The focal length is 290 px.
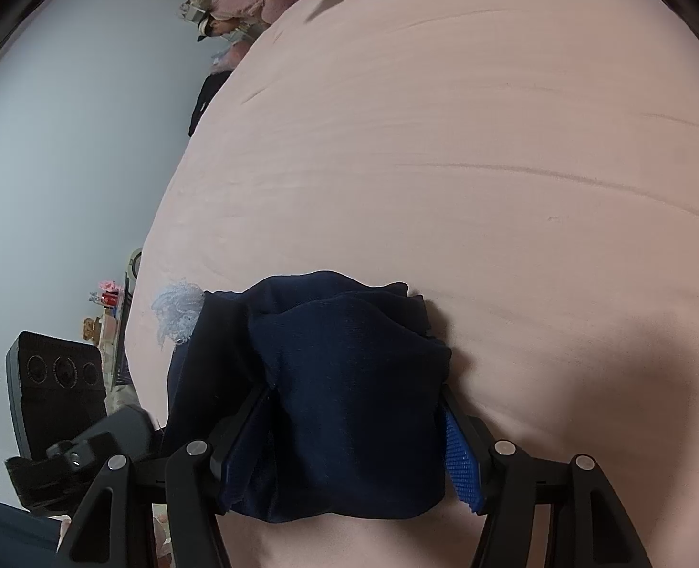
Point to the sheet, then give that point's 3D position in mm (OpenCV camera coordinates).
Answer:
(449, 148), at (49, -68, 129)

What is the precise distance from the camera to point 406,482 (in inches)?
3.08

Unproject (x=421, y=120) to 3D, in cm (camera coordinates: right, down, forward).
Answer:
(4.0, -9.4, 14.6)

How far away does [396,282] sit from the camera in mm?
117

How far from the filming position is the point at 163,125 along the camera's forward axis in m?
1.501

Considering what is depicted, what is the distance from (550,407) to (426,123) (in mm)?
149

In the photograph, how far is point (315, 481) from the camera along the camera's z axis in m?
0.080

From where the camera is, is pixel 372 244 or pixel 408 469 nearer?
pixel 408 469

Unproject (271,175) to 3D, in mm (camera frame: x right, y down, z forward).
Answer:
(-68, -96, 241)

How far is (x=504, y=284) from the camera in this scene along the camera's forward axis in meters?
0.097

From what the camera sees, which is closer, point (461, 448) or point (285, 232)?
point (461, 448)

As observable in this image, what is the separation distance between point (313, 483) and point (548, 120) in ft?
0.580

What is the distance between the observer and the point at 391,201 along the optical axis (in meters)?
0.144

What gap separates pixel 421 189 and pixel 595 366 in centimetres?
10.7

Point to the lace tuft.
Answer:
[177, 310]

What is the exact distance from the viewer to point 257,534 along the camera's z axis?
0.456ft

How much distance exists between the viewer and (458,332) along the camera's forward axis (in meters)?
0.104

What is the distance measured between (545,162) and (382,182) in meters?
0.084

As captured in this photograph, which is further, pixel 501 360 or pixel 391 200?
pixel 391 200
